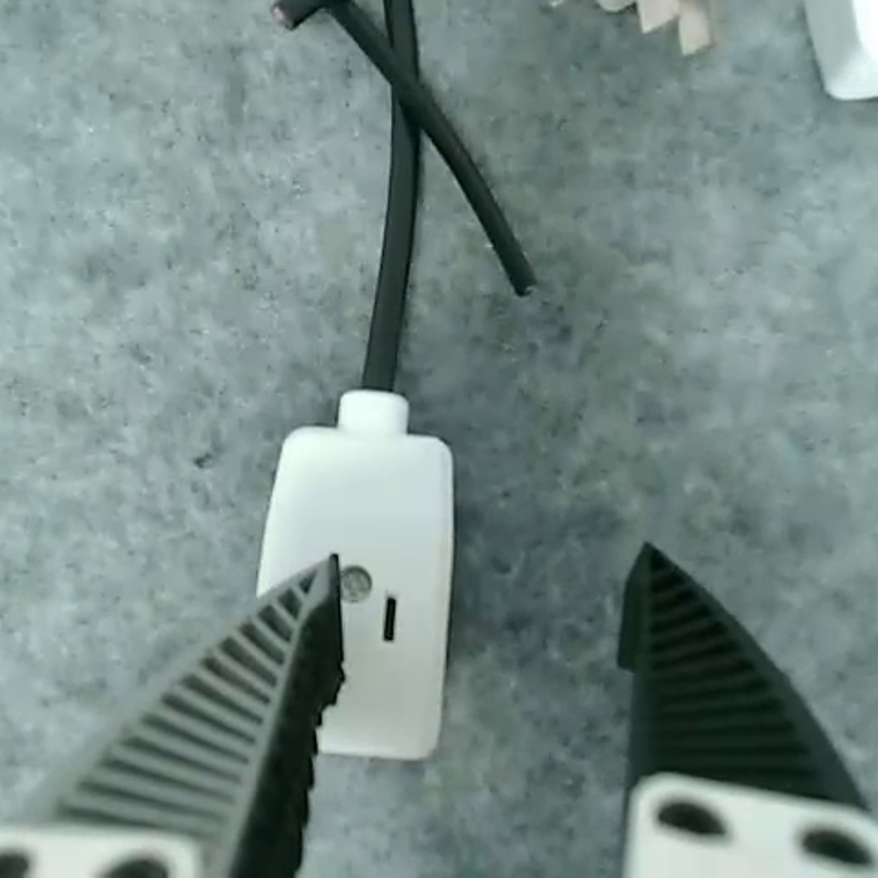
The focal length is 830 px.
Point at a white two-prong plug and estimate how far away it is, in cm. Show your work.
Pixel: (364, 485)
Edge pixels: (344, 753), (366, 390)
Apparent size = sqrt((366 - 344)**2 + (753 - 390)**2) = 364 px
Physical size ~ 5.4 cm
Depth = focal length * physical size / apparent size = 830 * 5.4 / 364 = 12.3 cm
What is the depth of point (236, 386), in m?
0.13
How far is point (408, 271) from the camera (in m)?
0.13
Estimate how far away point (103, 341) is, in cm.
13.3
